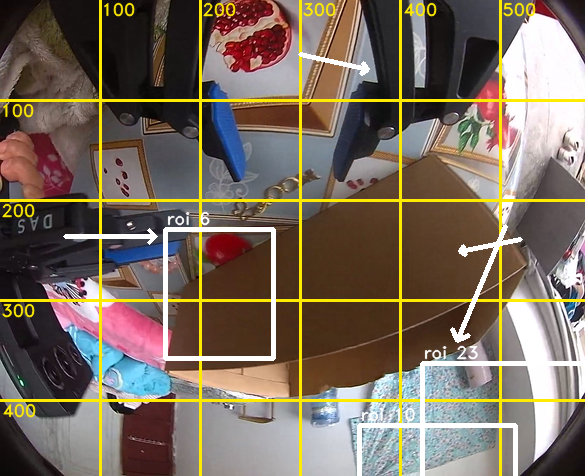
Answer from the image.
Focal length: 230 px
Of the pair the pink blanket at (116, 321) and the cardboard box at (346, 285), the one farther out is the pink blanket.
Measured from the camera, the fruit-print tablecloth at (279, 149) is 14 centimetres away.
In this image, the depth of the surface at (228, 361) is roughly 13 centimetres.
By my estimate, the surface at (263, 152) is 14 centimetres from the camera.
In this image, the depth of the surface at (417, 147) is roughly 14 centimetres.
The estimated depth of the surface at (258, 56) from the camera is 10 centimetres.
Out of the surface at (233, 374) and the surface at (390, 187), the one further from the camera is the surface at (233, 374).
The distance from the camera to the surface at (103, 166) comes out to 13 centimetres.
